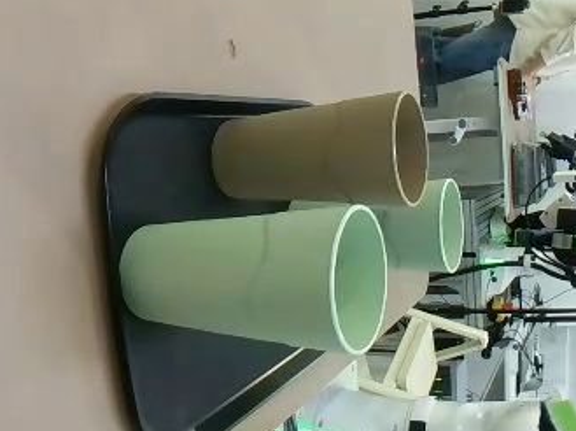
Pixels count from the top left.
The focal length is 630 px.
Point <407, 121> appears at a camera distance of 46.9 centimetres.
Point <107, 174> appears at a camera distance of 38.2 centimetres.
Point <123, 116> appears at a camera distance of 38.7 centimetres.
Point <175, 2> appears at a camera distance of 45.5 centimetres.
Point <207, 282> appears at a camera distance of 35.2 centimetres.
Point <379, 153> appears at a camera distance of 41.4 centimetres.
